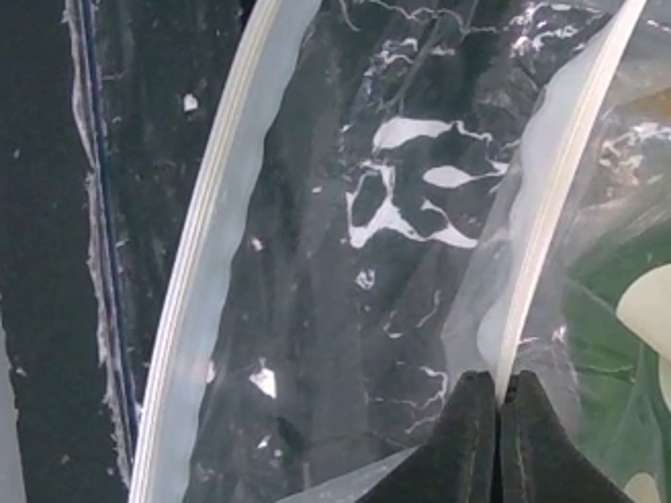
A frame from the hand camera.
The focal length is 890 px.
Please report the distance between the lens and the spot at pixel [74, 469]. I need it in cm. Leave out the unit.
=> 35.6
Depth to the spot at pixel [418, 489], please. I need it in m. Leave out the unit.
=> 0.092
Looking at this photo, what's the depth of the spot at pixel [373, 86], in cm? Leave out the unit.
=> 27.6
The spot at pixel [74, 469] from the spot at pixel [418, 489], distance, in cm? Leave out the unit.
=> 28.9
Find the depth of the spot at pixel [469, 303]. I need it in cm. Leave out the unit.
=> 26.6
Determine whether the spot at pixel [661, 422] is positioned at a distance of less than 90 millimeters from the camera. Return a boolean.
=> false
